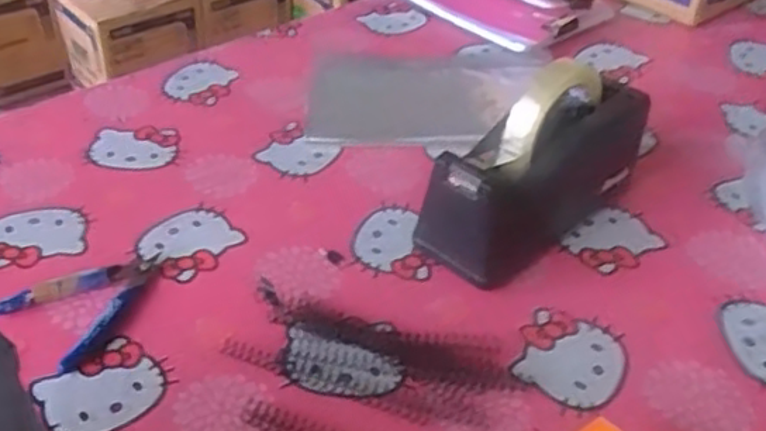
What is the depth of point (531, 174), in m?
0.602
